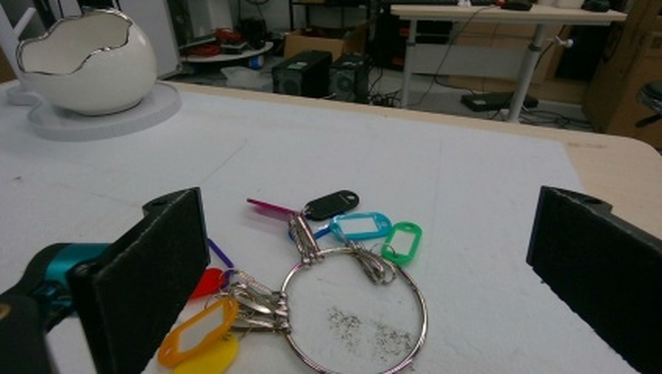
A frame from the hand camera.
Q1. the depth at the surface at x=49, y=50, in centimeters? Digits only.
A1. 40.1

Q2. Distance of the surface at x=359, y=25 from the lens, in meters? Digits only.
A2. 2.571

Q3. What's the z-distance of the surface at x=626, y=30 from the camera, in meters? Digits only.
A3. 1.732

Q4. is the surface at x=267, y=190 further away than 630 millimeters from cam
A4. No

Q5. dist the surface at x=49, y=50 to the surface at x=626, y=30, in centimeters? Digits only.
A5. 236.9

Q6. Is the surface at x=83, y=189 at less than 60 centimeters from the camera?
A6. Yes

